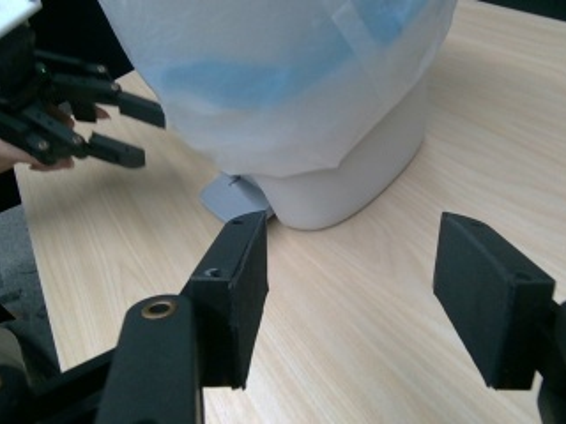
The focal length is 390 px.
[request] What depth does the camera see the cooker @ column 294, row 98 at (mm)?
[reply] 201 mm
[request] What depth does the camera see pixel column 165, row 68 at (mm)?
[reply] 212 mm
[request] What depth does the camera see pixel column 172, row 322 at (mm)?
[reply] 65 mm
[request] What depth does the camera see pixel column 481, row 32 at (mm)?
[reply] 435 mm
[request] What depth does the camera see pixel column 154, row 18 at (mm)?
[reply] 188 mm
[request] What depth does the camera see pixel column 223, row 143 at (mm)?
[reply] 241 mm
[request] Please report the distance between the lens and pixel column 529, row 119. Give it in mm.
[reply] 329 mm
